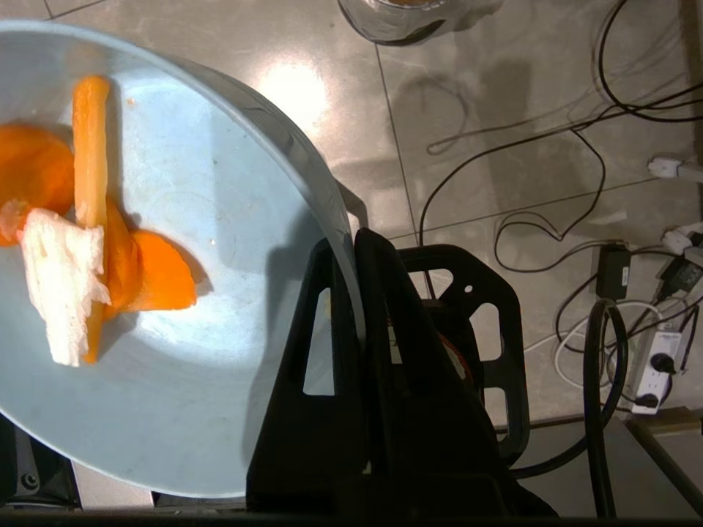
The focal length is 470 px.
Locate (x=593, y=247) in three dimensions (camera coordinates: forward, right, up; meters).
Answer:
(1.058, 0.518, 0.036)

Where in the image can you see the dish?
(187, 380)

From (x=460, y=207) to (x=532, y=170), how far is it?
161 millimetres

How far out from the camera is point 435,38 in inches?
35.93

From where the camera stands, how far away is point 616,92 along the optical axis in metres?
0.952

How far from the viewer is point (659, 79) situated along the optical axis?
0.945 m

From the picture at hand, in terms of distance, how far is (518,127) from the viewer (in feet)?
3.186

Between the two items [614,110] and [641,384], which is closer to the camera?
[614,110]

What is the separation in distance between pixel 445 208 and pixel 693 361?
694 mm

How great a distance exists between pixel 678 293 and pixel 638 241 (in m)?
0.151

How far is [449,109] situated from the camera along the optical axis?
37.63 inches

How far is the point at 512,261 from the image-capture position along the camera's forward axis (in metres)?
1.069

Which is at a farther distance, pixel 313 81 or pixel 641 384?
pixel 641 384

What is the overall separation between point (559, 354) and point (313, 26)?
2.976 feet

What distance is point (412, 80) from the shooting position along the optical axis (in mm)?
936

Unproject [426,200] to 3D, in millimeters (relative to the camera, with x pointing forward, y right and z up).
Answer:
(1020, 157, 135)

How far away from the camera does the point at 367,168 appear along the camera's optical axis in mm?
992

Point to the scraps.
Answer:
(64,226)
